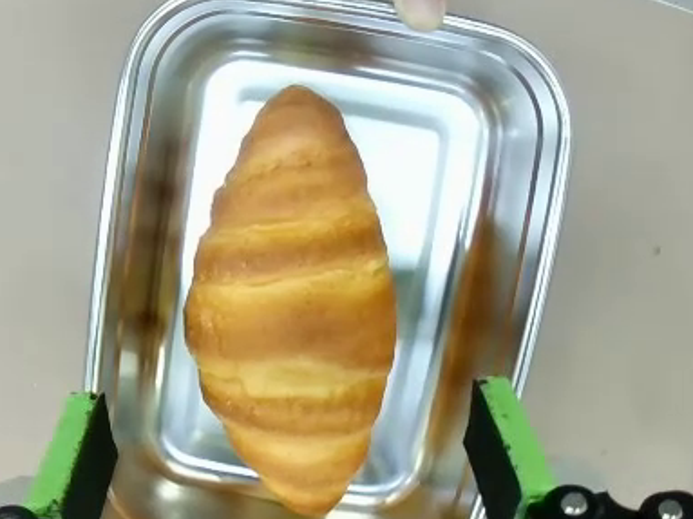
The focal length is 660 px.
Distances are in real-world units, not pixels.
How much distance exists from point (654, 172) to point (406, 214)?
103 millimetres

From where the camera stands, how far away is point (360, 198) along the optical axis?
0.19 meters

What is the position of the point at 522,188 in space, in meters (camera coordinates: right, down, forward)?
(0.055, -0.021, 0.200)

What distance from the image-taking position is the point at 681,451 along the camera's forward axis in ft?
0.86

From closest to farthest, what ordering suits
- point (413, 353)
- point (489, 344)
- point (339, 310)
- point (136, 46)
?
point (136, 46), point (339, 310), point (489, 344), point (413, 353)

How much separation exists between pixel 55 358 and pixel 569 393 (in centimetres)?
20.6

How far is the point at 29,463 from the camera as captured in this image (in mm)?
244

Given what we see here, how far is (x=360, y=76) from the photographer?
0.22 meters

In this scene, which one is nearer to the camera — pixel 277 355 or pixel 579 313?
pixel 277 355

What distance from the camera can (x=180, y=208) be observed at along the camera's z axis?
0.23 m

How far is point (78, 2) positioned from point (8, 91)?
0.04 m

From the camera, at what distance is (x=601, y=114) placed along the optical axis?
0.766 ft

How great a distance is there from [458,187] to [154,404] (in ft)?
0.46

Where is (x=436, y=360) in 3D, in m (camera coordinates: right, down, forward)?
(0.035, 0.038, 0.244)

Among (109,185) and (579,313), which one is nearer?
(109,185)

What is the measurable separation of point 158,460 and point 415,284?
0.12m

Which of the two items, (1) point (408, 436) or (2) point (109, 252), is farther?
(1) point (408, 436)

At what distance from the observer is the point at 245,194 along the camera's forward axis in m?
0.18

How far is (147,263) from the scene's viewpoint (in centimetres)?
21.1

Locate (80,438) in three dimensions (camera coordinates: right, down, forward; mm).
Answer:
(-50, 35, 114)

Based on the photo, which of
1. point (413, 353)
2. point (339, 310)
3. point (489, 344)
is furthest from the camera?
point (413, 353)

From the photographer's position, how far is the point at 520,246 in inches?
7.75

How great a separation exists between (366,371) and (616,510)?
0.10 metres
